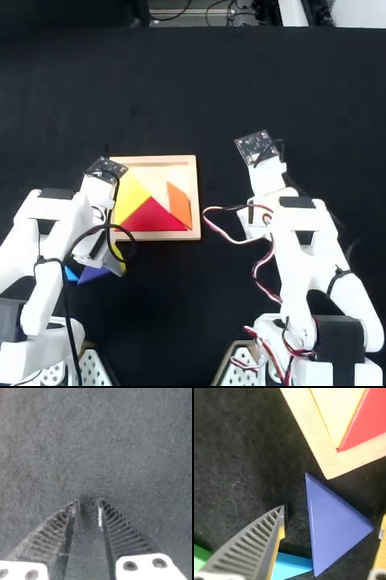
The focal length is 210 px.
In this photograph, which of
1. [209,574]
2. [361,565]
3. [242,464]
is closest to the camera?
[209,574]

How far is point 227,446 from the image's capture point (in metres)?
0.098

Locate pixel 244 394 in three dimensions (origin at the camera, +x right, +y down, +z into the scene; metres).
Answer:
(-0.019, -0.037, 0.086)

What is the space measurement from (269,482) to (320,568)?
0.209 feet

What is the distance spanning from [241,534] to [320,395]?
6.8 centimetres

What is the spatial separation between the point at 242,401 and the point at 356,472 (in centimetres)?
6.3

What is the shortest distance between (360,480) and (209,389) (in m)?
0.080

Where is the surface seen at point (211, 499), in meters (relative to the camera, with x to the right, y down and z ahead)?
(-0.041, 0.008, 0.113)

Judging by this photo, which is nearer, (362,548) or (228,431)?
(228,431)

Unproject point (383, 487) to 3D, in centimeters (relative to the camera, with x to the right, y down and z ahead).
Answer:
(4.9, 0.2, 10.8)

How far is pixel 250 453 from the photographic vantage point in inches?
3.91

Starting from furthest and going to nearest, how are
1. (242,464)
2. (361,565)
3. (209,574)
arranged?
(361,565) → (242,464) → (209,574)

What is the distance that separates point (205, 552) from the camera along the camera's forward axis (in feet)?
0.425

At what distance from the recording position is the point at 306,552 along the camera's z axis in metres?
0.133

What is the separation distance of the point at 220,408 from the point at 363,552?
11.6 cm

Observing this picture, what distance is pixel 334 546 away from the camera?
0.391ft

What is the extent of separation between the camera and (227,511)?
0.385 ft

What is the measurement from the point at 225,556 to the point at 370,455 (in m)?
0.075

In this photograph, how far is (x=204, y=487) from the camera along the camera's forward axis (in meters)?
0.109

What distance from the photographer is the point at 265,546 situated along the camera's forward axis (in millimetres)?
92

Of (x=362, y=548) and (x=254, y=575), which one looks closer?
(x=254, y=575)

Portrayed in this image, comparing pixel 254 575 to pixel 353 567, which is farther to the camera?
pixel 353 567

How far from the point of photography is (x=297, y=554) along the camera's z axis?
134 mm
